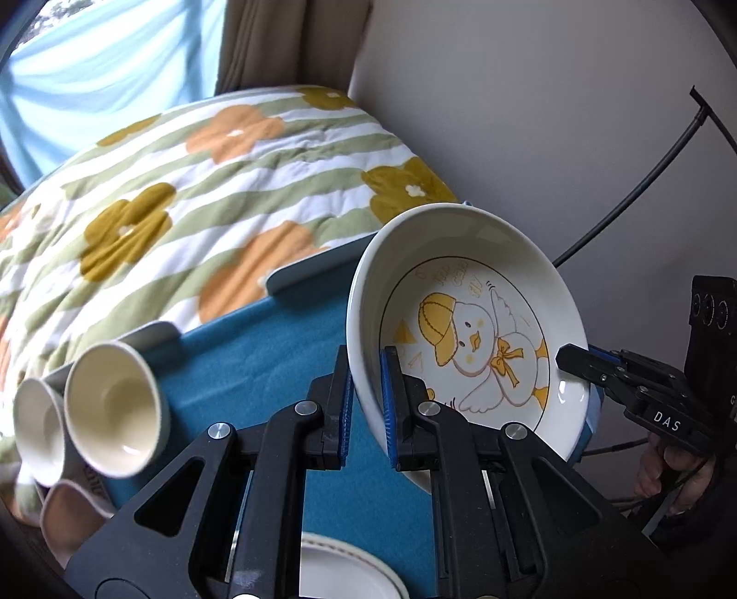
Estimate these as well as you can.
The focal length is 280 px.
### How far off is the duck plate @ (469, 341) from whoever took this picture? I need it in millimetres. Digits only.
152

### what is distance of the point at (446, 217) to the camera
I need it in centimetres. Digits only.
16.7

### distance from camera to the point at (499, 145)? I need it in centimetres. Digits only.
66.3

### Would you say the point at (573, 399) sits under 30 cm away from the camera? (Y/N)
Y

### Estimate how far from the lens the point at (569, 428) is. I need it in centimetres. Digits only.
12.7

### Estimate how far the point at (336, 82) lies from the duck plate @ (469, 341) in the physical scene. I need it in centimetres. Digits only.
126.8

